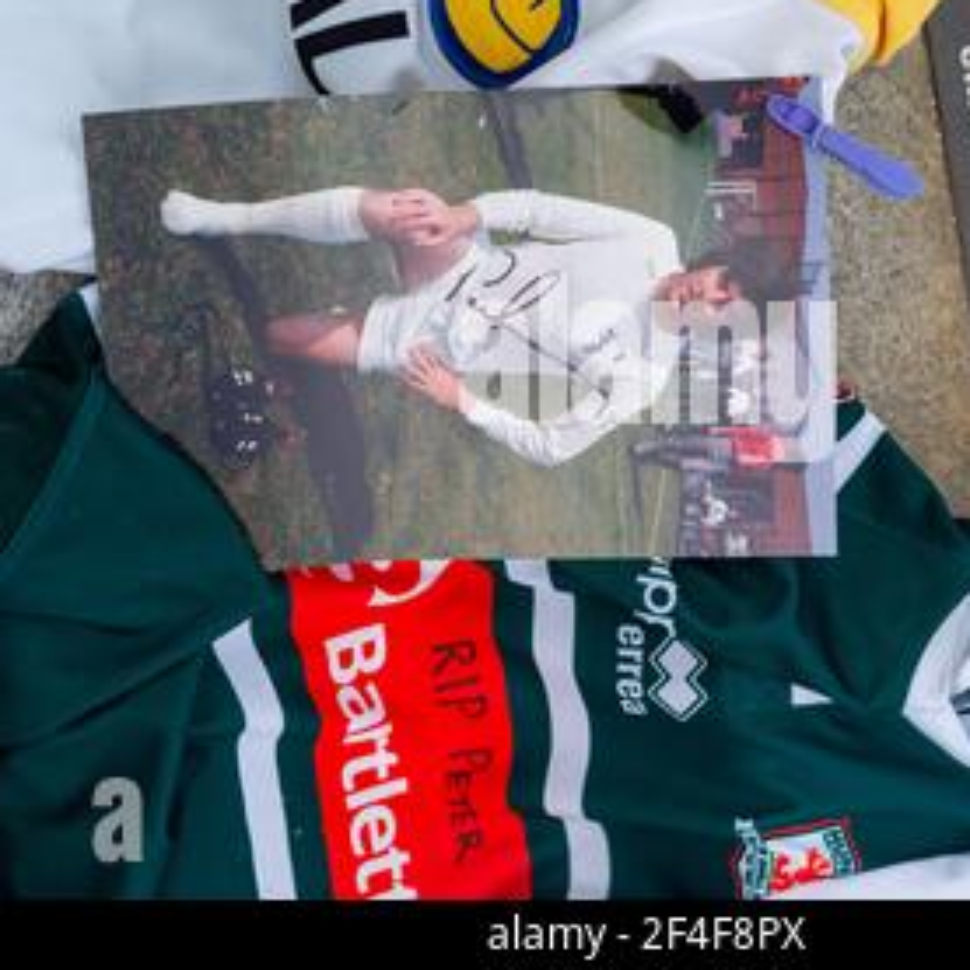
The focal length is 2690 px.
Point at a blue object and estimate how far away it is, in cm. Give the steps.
Position in the image: (845, 148)
Endpoints: (768, 99), (919, 194)
Size in pixels = sqrt((919 - 768)**2 + (194 - 99)**2) = 178 px
Actual size ~ 9.5 cm
Depth = focal length * actual size / size in pixels = 2690 * 9.5 / 178 = 143.6 cm
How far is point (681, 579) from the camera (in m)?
1.55
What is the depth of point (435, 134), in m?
1.42
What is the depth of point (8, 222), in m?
1.49
